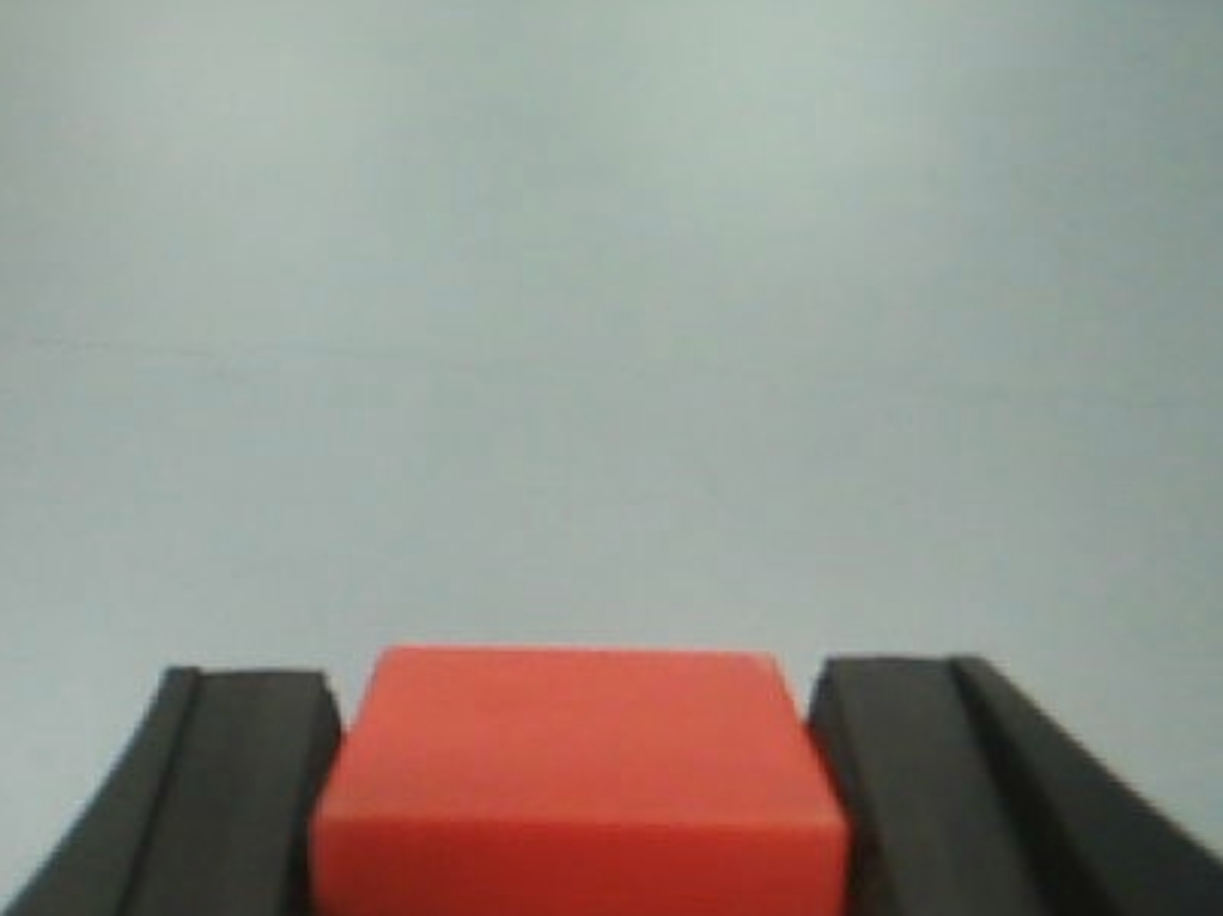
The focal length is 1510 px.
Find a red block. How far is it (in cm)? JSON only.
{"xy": [582, 850], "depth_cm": 9.9}
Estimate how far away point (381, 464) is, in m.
1.430
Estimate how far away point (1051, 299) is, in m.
1.523
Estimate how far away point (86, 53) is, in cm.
191.0
